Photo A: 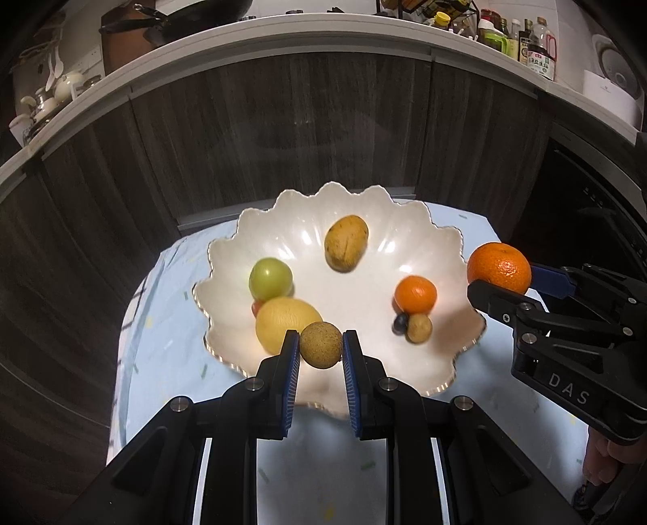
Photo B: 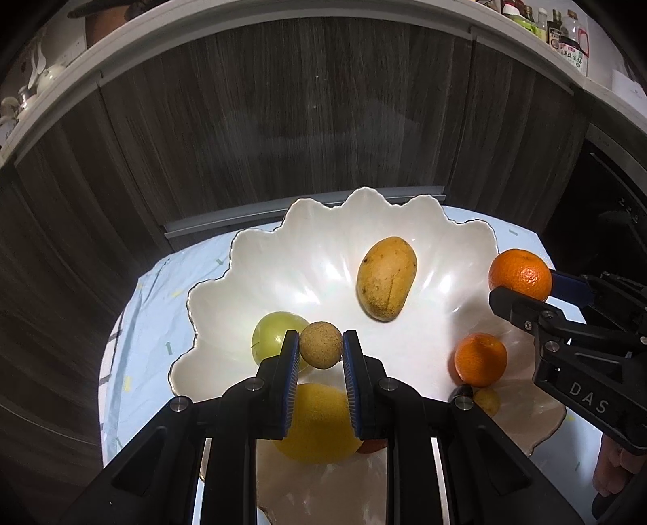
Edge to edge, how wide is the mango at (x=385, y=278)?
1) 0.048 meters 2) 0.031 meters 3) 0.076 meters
1) 0.048 meters
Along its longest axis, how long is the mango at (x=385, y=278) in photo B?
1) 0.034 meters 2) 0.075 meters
2) 0.075 meters
